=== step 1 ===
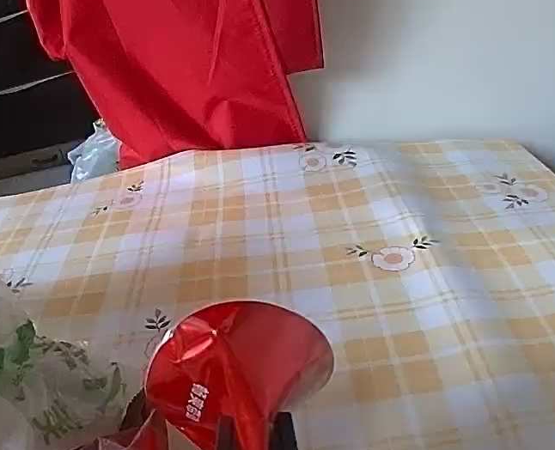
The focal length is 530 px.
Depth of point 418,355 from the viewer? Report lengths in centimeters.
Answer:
29 centimeters
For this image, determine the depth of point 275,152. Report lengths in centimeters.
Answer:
53 centimeters
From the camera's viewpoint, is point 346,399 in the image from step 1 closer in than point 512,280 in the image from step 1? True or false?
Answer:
True
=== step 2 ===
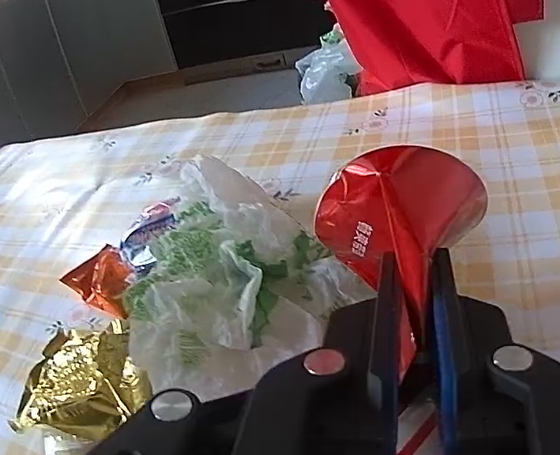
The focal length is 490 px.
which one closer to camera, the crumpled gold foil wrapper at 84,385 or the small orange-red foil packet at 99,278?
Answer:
The crumpled gold foil wrapper
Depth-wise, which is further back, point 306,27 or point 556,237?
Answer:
Point 306,27
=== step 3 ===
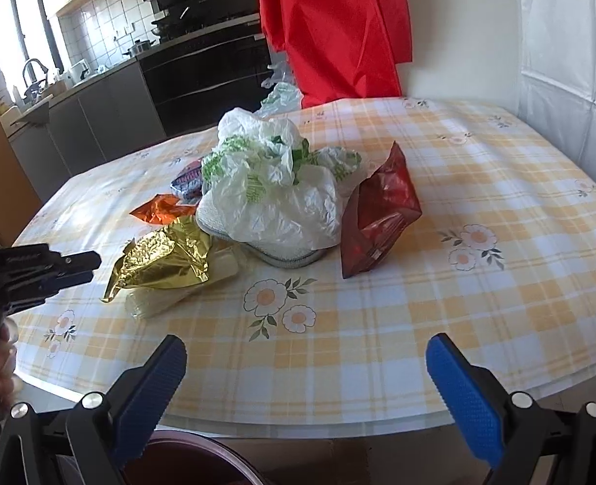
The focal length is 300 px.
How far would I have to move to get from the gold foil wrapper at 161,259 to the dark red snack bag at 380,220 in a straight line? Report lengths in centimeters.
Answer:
20 centimeters
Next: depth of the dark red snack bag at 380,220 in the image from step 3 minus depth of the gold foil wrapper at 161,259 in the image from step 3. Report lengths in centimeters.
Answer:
-6 centimeters
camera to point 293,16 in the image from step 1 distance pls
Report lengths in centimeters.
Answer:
46 centimeters
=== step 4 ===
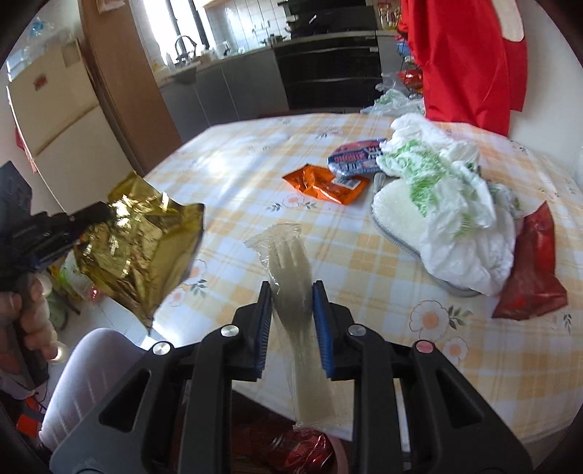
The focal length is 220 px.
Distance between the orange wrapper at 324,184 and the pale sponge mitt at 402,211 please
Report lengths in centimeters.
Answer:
13 centimeters
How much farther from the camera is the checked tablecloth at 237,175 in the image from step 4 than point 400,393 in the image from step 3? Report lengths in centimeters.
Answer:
23 centimeters
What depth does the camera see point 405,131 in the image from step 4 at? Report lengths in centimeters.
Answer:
22 centimeters
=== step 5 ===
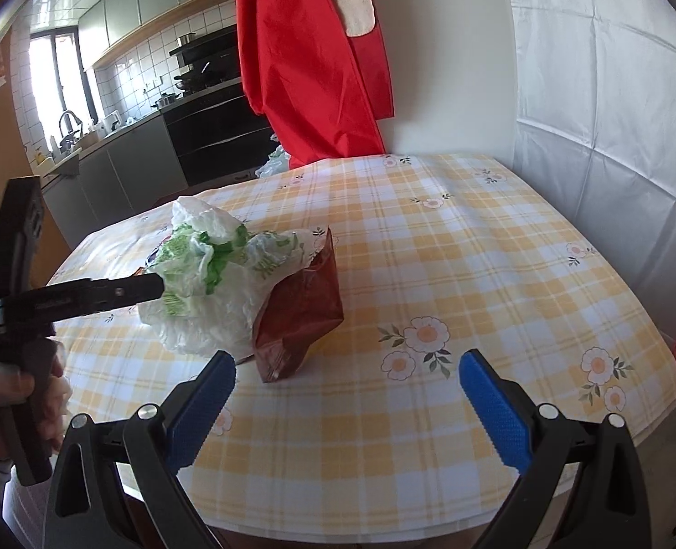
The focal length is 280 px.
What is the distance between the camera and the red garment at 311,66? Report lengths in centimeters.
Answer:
40 centimeters
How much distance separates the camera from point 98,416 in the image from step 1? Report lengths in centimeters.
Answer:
22 centimeters
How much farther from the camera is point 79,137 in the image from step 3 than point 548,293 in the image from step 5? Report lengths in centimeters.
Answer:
121 centimeters
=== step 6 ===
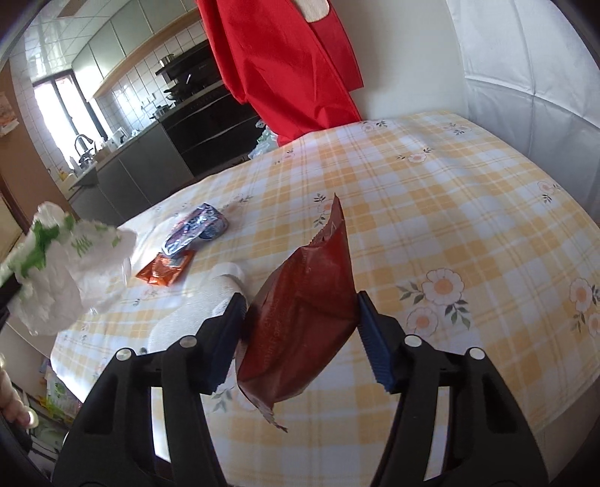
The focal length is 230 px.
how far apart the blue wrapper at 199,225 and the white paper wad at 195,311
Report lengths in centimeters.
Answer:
17 centimeters
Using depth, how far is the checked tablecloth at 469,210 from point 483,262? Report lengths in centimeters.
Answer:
7 centimeters
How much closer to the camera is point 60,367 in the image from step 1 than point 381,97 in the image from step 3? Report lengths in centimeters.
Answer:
35 centimeters
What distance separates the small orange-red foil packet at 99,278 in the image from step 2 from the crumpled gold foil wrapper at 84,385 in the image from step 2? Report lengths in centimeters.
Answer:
15 centimeters
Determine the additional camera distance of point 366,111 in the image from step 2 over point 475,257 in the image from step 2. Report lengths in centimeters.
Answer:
22 centimeters
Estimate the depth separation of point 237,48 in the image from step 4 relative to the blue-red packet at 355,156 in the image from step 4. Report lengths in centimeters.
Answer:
162 centimeters
